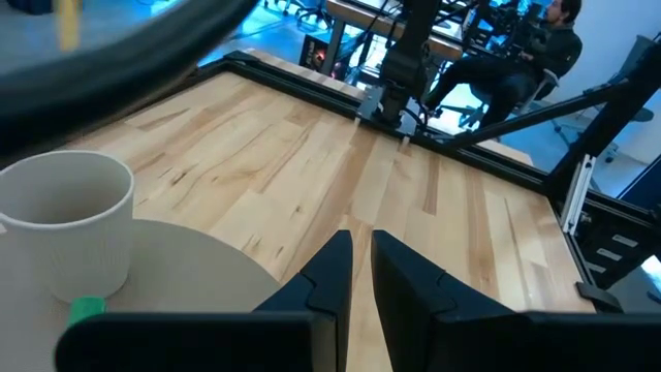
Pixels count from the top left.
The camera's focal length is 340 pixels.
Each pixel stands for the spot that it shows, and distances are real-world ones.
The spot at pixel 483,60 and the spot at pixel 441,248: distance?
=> 2.27 m
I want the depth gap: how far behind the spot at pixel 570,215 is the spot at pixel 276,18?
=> 3.22 m
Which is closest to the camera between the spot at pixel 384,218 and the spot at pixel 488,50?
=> The spot at pixel 384,218
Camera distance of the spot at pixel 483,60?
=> 2.31 m
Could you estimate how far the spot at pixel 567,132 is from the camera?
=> 3.47 m
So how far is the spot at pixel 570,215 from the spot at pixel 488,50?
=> 2.17 m
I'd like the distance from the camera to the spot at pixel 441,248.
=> 0.46 m
